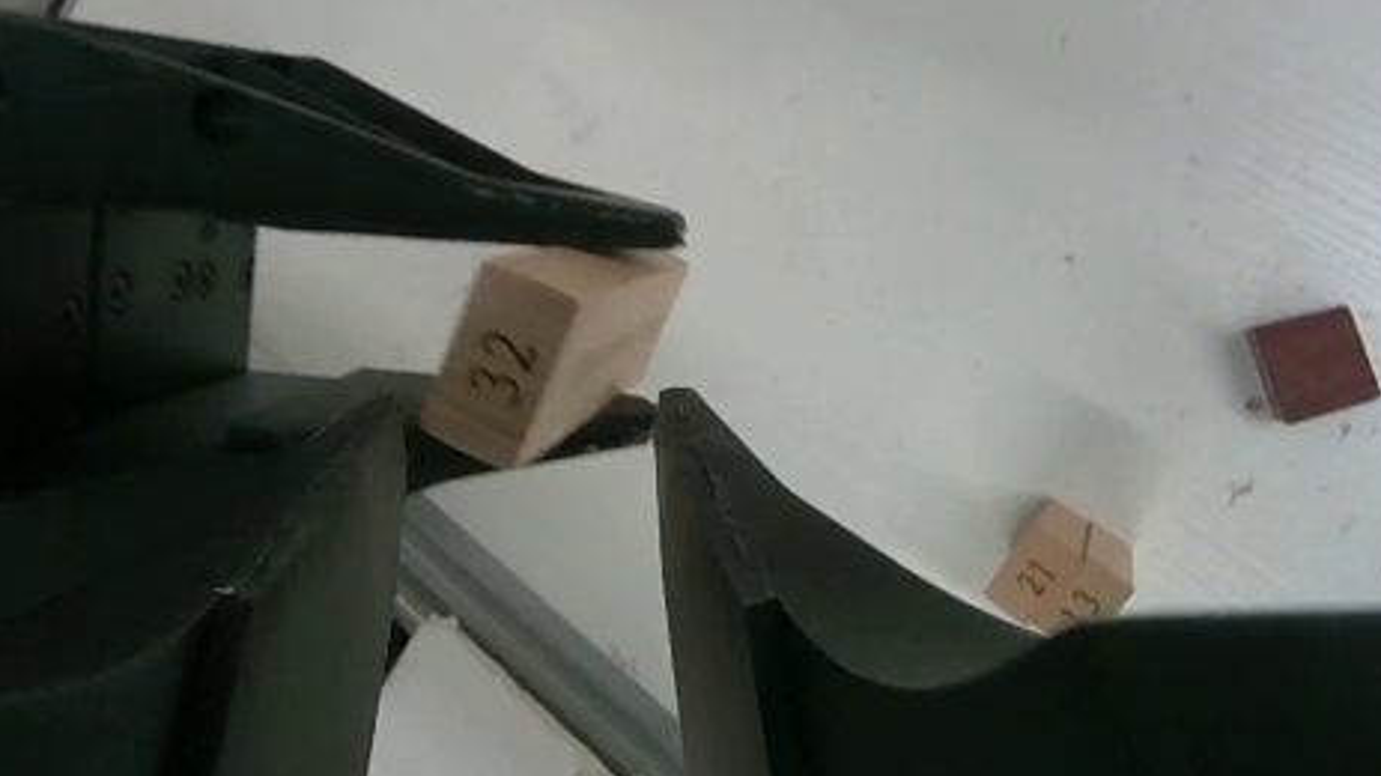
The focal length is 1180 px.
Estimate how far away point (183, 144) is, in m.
0.150
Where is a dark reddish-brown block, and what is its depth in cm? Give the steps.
Position in the image: (1316, 368)
Edge pixels: (1300, 318), (1330, 414)
Size in the image = sqrt((1330 - 1300)^2 + (414 - 318)^2) = 101 px
Actual size ≈ 2.9 cm
Depth = focal length * actual size / size in the image = 1180 * 2.9 / 101 = 33.9 cm
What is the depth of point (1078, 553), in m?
0.315
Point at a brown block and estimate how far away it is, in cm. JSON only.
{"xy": [559, 323], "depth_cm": 15.1}
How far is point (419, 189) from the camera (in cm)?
16.8
